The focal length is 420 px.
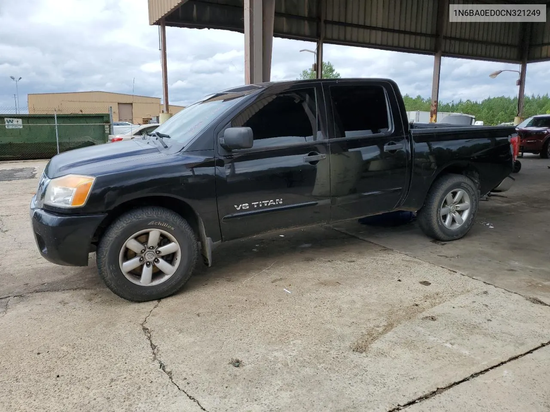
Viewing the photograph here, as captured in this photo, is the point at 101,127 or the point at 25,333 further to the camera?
the point at 101,127

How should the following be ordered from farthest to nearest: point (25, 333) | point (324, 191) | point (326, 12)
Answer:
point (326, 12) > point (324, 191) > point (25, 333)

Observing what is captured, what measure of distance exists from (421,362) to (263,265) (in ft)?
6.78

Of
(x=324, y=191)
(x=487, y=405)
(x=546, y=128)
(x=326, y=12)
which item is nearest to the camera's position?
(x=487, y=405)

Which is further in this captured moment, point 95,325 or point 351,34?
point 351,34

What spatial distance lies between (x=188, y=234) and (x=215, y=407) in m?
1.60

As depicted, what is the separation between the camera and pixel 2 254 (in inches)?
189

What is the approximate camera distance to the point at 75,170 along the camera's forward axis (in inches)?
129

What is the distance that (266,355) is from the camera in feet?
8.79

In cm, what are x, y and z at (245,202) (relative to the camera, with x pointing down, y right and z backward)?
(-3, -26, -369)

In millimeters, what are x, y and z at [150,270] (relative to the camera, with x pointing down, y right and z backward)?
(525, -1021, -3410)

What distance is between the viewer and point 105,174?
3227 millimetres

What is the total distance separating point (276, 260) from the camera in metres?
4.47

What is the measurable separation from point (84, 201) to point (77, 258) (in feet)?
1.55

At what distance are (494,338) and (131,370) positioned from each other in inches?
94.2

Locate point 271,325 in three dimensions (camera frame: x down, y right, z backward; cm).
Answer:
(88, -2, -306)

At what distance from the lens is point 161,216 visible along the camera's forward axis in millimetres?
3398

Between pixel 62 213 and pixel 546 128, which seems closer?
pixel 62 213

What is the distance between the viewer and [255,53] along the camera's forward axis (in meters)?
7.83

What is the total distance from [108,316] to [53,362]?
64 centimetres

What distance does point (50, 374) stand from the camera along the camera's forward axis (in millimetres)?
2523

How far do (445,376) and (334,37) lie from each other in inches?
780

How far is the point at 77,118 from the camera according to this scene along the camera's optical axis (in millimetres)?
16281
